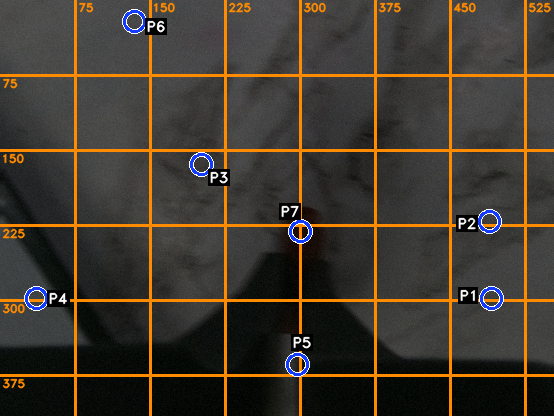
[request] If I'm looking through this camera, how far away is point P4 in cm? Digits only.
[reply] 14
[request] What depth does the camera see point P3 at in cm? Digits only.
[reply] 15
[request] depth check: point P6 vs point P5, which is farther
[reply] point P5
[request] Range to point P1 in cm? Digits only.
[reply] 15
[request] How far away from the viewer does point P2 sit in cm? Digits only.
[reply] 14
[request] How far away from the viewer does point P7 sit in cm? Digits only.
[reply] 14
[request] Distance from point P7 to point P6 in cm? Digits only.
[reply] 8
